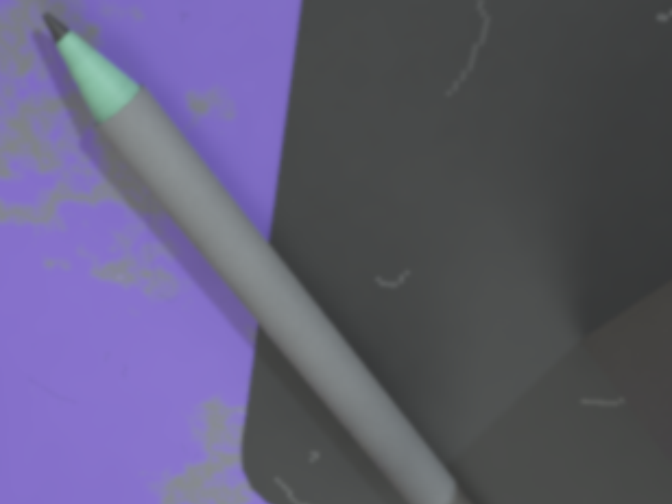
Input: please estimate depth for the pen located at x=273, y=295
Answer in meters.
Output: about 0.126 meters
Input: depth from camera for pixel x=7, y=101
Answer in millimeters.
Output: about 118 millimeters
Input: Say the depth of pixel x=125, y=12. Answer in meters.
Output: about 0.116 meters
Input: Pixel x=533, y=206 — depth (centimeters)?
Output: about 13.6 centimeters
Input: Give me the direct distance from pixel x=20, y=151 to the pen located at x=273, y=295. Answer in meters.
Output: about 0.042 meters
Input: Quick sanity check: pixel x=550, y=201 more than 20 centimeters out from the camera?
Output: no
